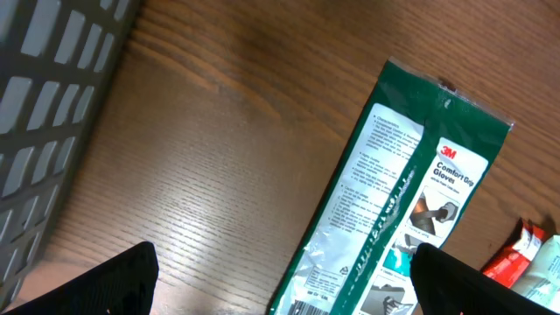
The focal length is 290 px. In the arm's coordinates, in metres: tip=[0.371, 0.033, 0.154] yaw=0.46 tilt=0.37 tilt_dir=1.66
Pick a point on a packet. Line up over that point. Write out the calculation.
Packet: at (424, 143)
Going straight down, the gripper lands at: (255, 175)
Offset right in the image ≈ 0.151 m
Offset up in the image ≈ 0.030 m
Image right, in the arm's axes = (cos(yaw), sin(yaw)) = (cos(0.46), sin(0.46)) = (0.896, 0.444)
Image up, in the arm's axes = (-sin(yaw), cos(yaw)) = (-0.444, 0.896)
Move = offset right * image right + offset up * image up = 0.151 * (0.896, 0.444) + 0.030 * (-0.444, 0.896) = (0.122, 0.094) m
New position = tip + move = (0.371, 0.033) + (0.122, 0.094) = (0.493, 0.127) m
Length of the move = sqrt(0.122^2 + 0.094^2) = 0.154 m
Lined up before moving (within 0.02 m)? 0.154 >= 0.02, so no
